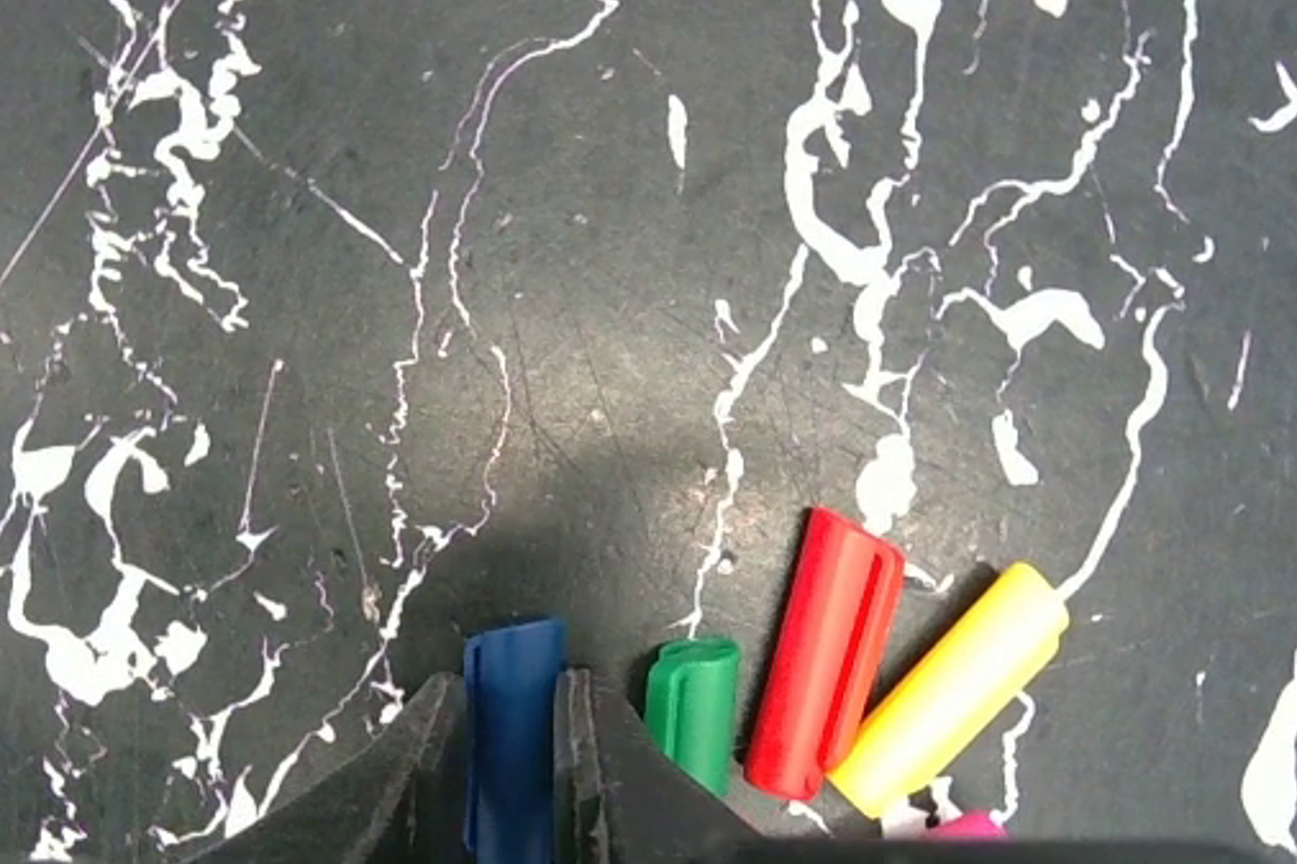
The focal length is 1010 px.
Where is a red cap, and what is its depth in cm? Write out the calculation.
Pixel: (849, 575)
Edge pixels: (790, 798), (861, 531)
Apparent size = sqrt((861 - 790)^2 + (798 - 531)^2) = 276 px
Physical size: about 3.9 cm
Depth = focal length * physical size / apparent size = 1010 * 3.9 / 276 = 14.3 cm
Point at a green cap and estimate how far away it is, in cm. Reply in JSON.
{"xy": [688, 685], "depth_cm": 14.3}
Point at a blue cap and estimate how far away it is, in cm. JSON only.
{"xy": [511, 665], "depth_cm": 14.5}
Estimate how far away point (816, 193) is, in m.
0.149
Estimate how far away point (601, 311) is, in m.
0.150
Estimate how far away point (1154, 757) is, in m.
0.153
